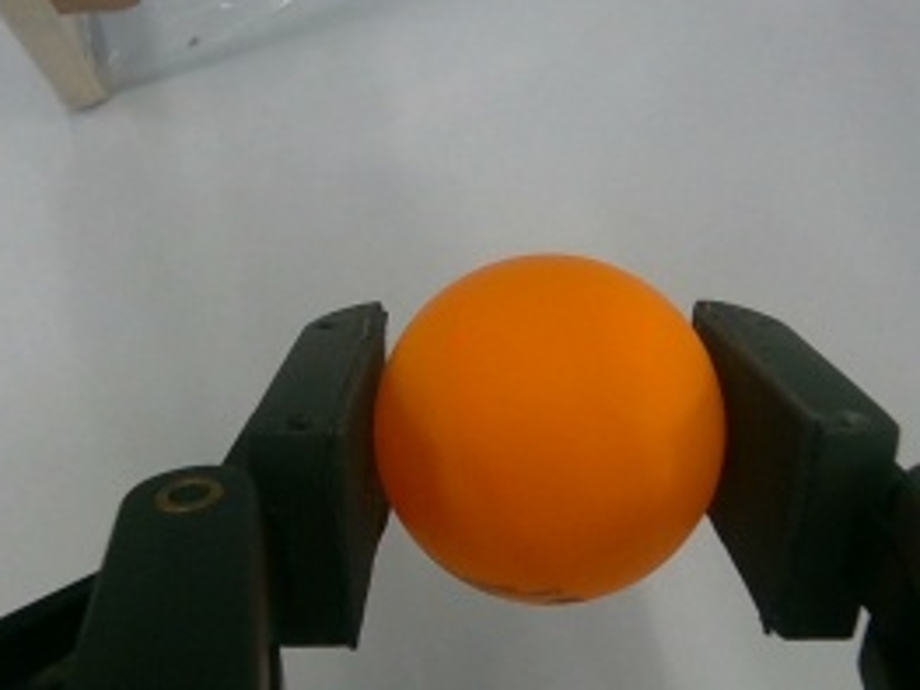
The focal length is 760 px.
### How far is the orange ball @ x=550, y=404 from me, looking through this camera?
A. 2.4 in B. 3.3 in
B.

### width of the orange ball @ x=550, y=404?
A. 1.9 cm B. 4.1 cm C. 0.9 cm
B.

